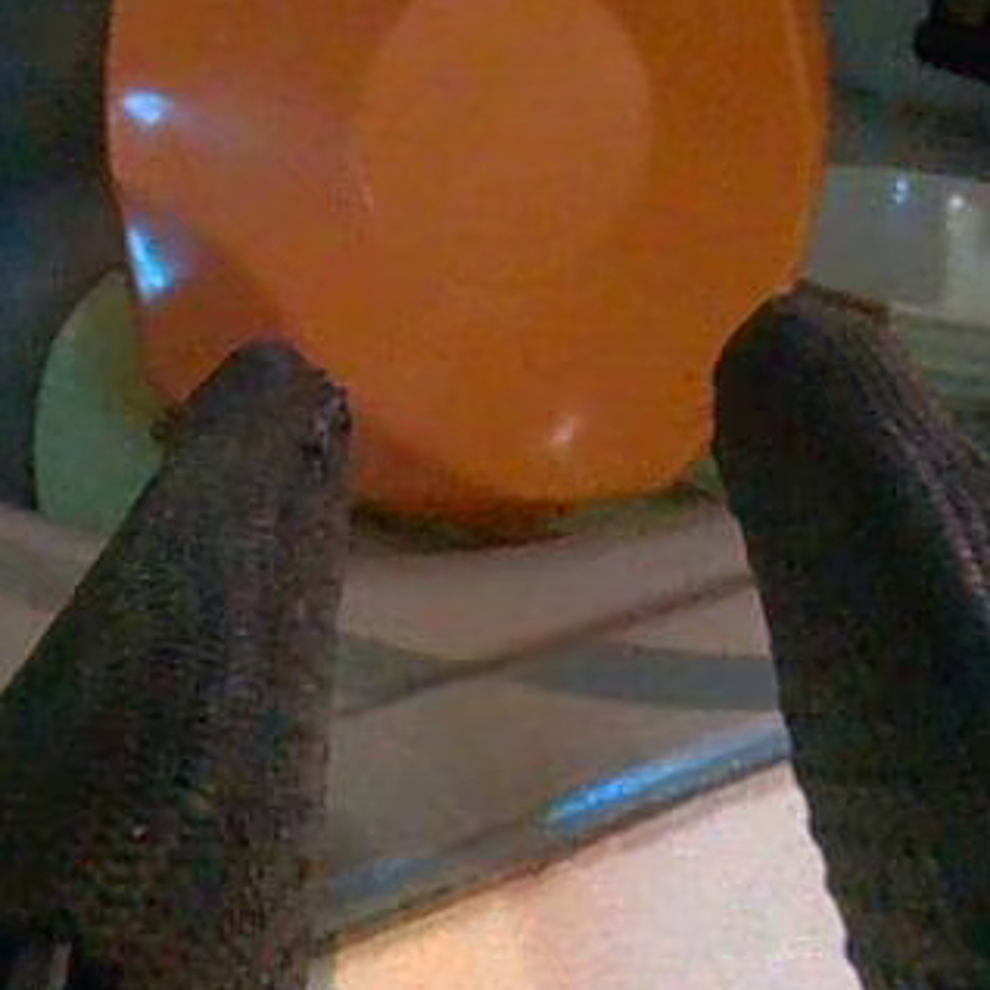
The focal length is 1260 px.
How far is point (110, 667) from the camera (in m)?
0.07
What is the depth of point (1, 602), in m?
0.15
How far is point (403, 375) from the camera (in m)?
0.30
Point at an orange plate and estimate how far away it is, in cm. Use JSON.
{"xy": [468, 101], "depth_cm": 29.8}
